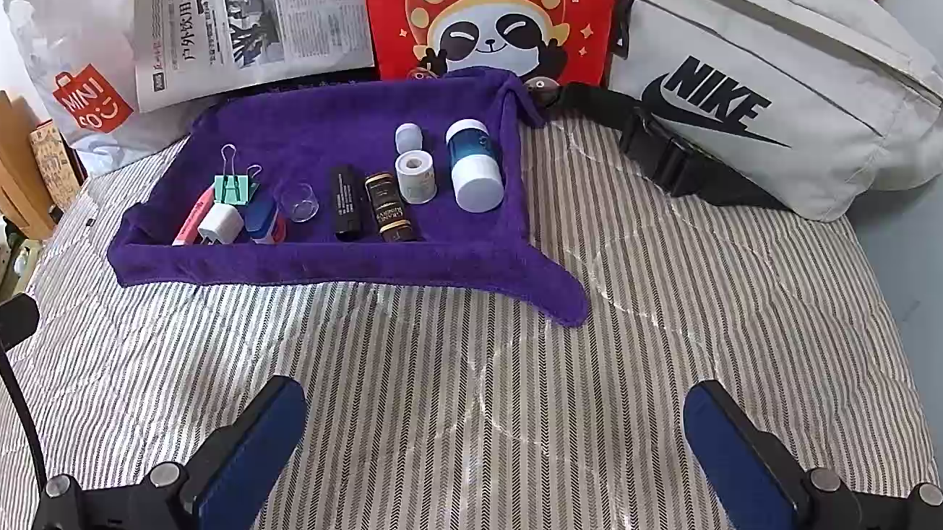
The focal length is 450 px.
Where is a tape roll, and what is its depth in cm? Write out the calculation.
Position in the image: (415, 164)
Edges: (411, 151), (420, 204)
Span in pixels = sqrt((420 - 411)**2 + (204 - 151)**2) = 54 px
Real span ~ 4.1 cm
Distance from the camera = focal length * real span / span in pixels = 450 * 4.1 / 54 = 34.2 cm
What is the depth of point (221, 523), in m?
0.060
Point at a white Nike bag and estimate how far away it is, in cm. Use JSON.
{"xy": [761, 57], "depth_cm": 27.9}
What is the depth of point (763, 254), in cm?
31.2
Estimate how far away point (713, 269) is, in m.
0.303
